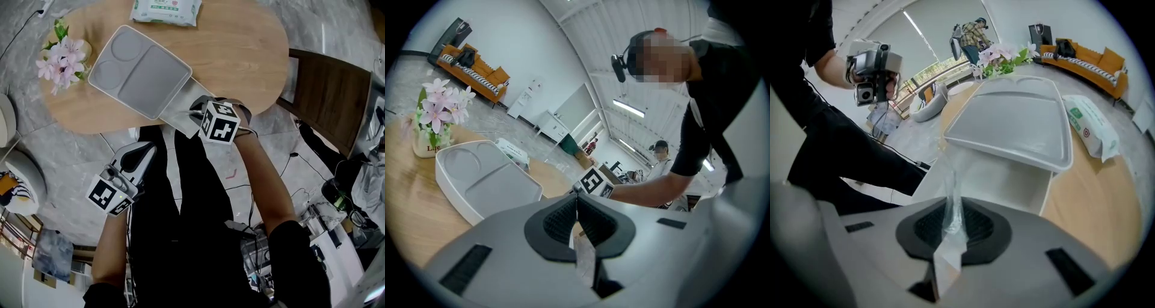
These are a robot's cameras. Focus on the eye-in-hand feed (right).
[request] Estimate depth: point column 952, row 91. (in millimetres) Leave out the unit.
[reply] 1172
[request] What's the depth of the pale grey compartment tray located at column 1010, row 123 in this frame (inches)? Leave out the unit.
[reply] 4.8
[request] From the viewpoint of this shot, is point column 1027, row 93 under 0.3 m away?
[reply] yes
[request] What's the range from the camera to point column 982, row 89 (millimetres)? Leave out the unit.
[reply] 217
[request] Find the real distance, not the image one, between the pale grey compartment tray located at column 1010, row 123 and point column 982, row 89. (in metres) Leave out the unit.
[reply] 0.162
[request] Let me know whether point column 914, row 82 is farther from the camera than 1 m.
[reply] yes
